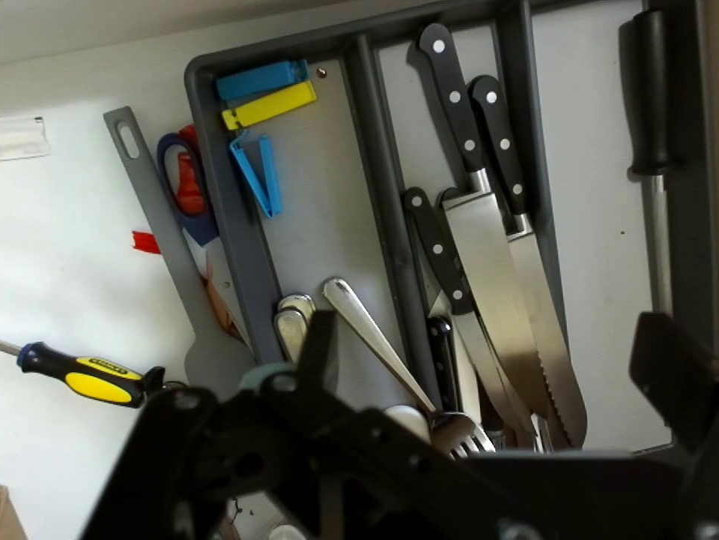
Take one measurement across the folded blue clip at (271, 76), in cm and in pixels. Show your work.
Real span ≈ 6.1 cm
Edges: (217, 91), (307, 67)
Span in the image = √((307 - 217)² + (91 - 67)²) = 93 px
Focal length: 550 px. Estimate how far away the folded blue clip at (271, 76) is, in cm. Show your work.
Depth = focal length · real span / span in the image = 550 · 6.1 / 93 = 36.1 cm
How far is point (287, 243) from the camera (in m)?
0.411
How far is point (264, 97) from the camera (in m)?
0.370
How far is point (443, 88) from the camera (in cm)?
36.2
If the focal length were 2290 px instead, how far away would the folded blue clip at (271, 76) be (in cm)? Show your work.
Depth = focal length · real span / span in the image = 2290 · 6.1 / 93 = 150.2 cm
